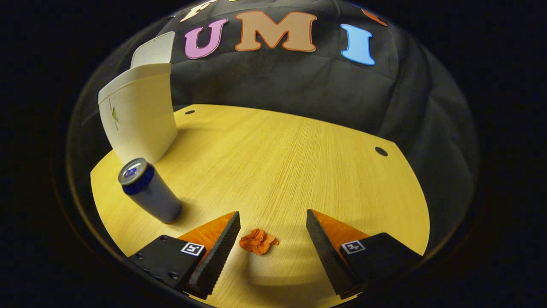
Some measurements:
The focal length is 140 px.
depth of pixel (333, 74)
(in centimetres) 40.9 cm
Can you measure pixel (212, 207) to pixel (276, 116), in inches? 18.8 in
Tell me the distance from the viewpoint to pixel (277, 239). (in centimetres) 17.6 cm
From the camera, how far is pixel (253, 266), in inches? 5.5 in
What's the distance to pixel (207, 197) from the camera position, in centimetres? 22.4 cm
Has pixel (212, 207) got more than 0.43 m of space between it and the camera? Nope
